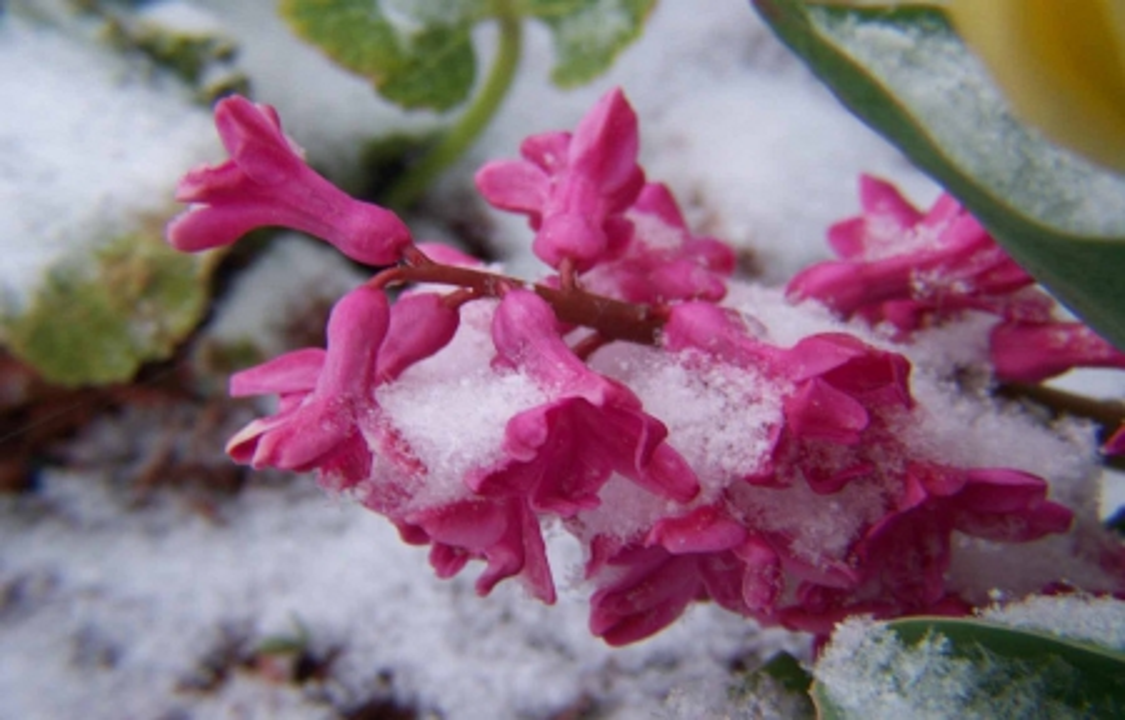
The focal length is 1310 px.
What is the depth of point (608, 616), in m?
0.142
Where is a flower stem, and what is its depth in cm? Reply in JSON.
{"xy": [558, 298], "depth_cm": 14.0}
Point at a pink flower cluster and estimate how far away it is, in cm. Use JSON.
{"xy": [606, 413], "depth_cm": 12.8}
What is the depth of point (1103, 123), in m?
0.108
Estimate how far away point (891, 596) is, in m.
0.145
